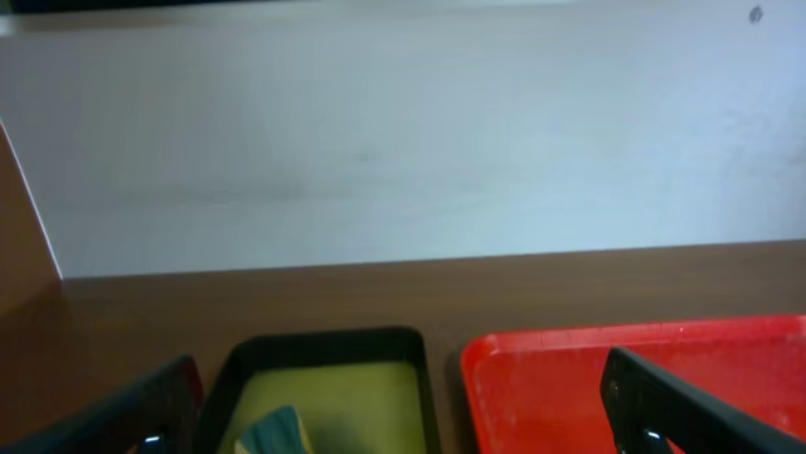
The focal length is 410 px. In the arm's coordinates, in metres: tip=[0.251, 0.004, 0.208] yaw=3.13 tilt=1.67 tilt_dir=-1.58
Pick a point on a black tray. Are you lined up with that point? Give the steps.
Black tray: pixel (387, 344)
Going straight down, the gripper lands: below the picture
Error right in the picture ≈ -0.026 m
Error up in the picture ≈ 0.273 m
Picture right, in the arm's axes = (cos(yaw), sin(yaw)) = (cos(3.13), sin(3.13)) = (-1.000, 0.012)
Picture up, in the arm's axes = (-sin(yaw), cos(yaw)) = (-0.012, -1.000)
Move = error right × picture right + error up × picture up = -0.026 × (-1.000, 0.012) + 0.273 × (-0.012, -1.000) = (0.023, -0.273) m
Goal = tip + move = (0.251, 0.004) + (0.023, -0.273) = (0.274, -0.269) m
Distance to move = √(0.023² + (-0.273)²) = 0.274 m
Lined up (within 0.02 m)? 0.274 ≥ 0.02, so no
